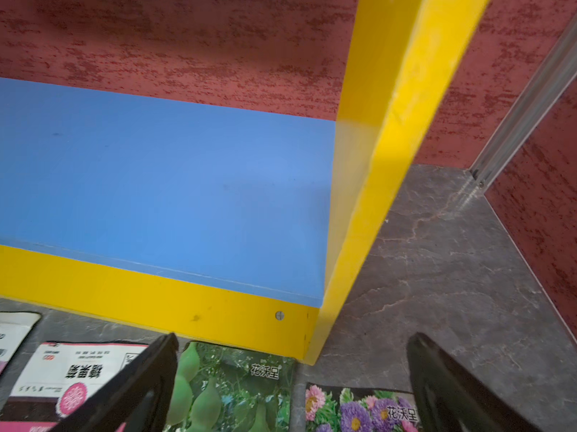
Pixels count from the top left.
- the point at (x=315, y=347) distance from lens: 20.6 cm.
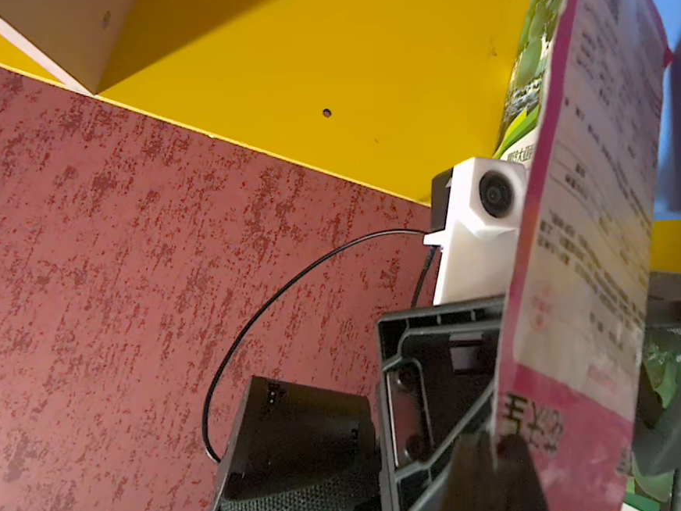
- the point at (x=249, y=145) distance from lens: 36.6 cm.
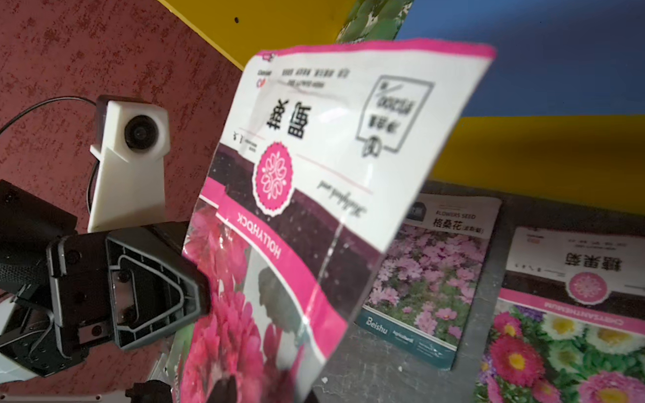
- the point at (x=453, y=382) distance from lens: 33.5 cm.
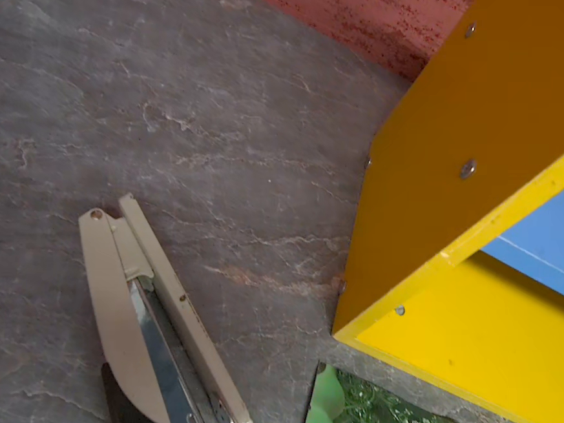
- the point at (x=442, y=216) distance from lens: 21.6 cm.
